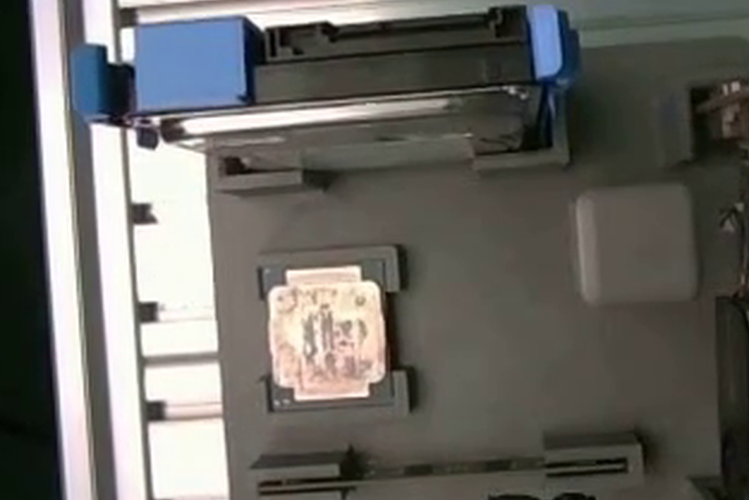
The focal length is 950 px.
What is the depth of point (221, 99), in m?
0.216
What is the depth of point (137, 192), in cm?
38.0
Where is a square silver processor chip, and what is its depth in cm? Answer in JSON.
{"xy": [324, 312], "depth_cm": 35.4}
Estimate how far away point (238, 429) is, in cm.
36.9
